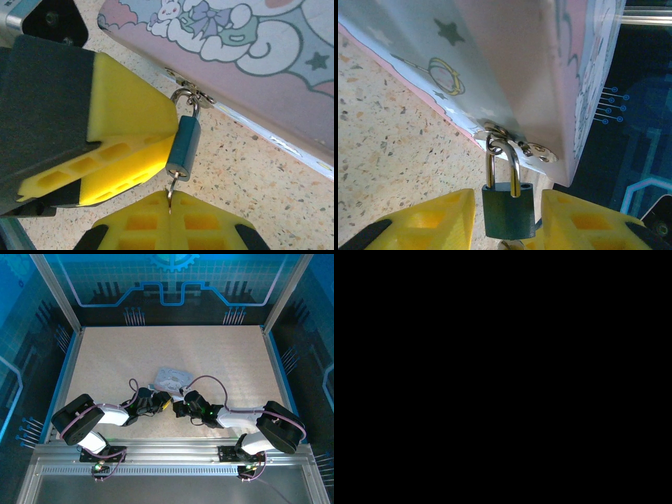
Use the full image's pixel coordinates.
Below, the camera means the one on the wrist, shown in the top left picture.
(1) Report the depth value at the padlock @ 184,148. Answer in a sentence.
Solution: Its depth is about 3.4 inches.
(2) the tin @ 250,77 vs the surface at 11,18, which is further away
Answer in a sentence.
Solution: The farther one is the surface at 11,18.
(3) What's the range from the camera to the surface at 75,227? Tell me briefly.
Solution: Roughly 7.9 inches.
